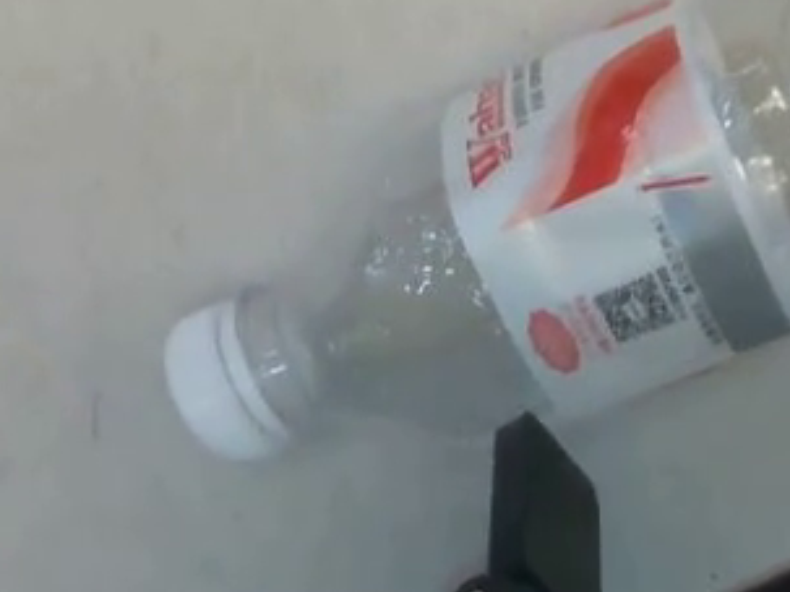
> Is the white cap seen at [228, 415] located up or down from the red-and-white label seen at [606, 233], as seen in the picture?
down
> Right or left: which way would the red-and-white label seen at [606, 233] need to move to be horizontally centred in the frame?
left
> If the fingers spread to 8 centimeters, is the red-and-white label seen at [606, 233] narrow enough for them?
yes
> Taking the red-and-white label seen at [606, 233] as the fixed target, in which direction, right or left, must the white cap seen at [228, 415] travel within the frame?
right
